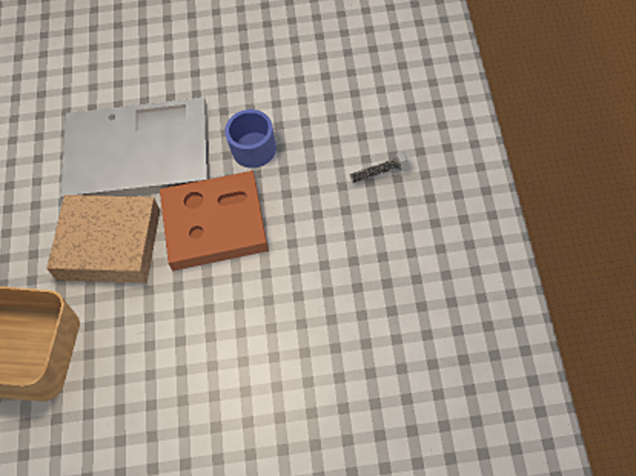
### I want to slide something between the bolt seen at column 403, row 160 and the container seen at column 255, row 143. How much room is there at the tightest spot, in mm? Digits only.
91

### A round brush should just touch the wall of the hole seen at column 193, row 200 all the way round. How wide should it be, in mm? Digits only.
21

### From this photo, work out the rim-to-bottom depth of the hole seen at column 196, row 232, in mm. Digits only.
7

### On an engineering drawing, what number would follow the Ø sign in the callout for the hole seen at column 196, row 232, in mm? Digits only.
15

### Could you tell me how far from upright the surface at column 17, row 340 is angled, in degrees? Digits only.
90

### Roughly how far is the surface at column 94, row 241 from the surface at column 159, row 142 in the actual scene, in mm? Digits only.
141

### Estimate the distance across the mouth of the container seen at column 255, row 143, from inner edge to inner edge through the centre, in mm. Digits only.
43

